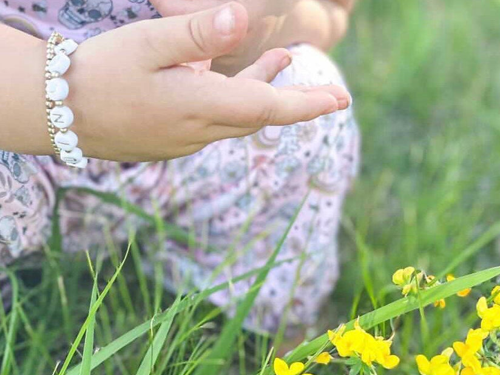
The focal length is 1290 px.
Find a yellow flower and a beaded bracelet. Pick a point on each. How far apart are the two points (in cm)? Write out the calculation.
Yellow flower: at (437, 371), depth: about 39.7 cm
Beaded bracelet: at (57, 105), depth: about 42.4 cm
Difference in the image plane: about 14.5 cm
Depth difference = 42.4 - 39.7 = 2.7 cm
Total distance = sqrt(difference in the image plane^2 + depth difference^2) = sqrt(14.5^2 + 2.7^2) = 14.7 cm
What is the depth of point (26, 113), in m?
0.429
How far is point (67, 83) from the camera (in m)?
0.424
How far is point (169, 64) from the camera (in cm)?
41.8
